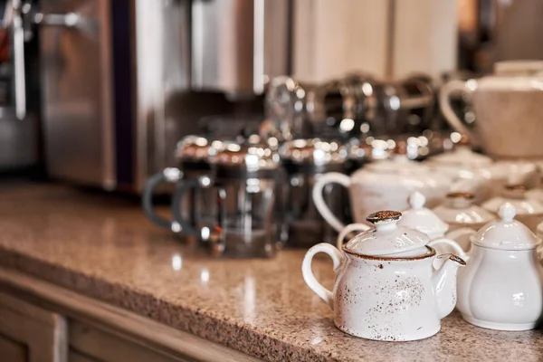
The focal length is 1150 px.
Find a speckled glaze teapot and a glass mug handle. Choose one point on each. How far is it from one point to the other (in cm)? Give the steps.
Speckled glaze teapot: pixel (386, 281), depth ≈ 113.1 cm
Glass mug handle: pixel (150, 190), depth ≈ 158.6 cm
Offset across the image ≈ 29.4 cm
Depth offset = 158.6 − 113.1 = 45.5 cm
Distance = √(offset across the image² + depth offset²) = √(29.4² + 45.5²) = 54.2 cm
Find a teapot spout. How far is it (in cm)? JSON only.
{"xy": [446, 284], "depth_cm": 116.0}
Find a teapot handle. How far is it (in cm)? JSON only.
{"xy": [309, 271], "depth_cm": 121.3}
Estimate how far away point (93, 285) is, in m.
1.41
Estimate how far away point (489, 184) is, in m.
1.43
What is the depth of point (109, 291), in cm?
138.5
